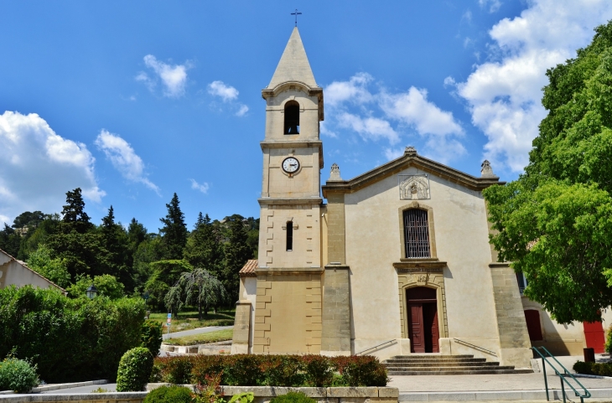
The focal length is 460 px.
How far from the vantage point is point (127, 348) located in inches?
658

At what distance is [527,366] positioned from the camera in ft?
63.0

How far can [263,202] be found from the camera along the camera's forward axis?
22375 millimetres

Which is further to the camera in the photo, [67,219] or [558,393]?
[67,219]

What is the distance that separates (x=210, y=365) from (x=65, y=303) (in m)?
7.28

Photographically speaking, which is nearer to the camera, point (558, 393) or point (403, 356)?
point (558, 393)

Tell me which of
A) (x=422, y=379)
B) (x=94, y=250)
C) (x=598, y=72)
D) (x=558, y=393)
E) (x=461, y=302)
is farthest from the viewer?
(x=94, y=250)

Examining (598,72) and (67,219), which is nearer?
(598,72)

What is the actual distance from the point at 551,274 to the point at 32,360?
15.6m

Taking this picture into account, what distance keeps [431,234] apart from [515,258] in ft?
19.4

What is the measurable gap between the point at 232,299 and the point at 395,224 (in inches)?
1649

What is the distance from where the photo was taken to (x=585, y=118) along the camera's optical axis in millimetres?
13391

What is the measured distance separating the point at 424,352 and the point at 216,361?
11.7m

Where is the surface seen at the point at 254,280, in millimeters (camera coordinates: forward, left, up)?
(24766, 2787, -4261)

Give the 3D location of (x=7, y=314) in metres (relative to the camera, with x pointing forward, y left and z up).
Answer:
(13.84, 9.03, -3.42)

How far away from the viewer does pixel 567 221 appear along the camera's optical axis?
12406 mm

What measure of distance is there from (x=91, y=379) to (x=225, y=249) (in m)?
44.2

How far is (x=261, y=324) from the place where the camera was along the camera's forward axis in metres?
20.6

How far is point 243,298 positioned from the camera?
24.3m

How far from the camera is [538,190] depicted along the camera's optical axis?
13.7 metres

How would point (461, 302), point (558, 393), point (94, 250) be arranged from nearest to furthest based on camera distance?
point (558, 393)
point (461, 302)
point (94, 250)

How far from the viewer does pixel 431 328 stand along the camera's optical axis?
66.7 ft

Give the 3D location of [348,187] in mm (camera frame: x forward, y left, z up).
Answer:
(22000, -2033, 684)
